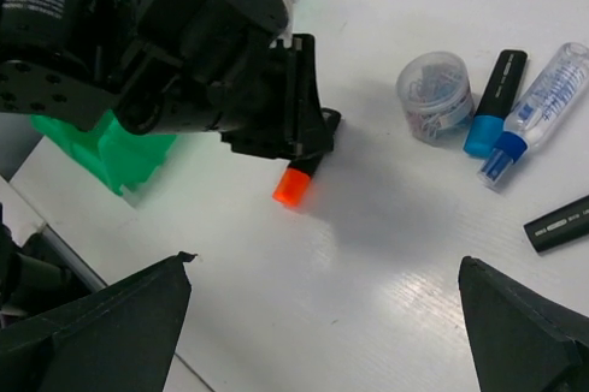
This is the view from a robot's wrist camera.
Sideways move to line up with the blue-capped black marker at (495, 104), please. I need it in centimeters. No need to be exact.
right 13 centimeters
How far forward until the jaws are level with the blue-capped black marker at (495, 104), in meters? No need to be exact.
0.24 meters
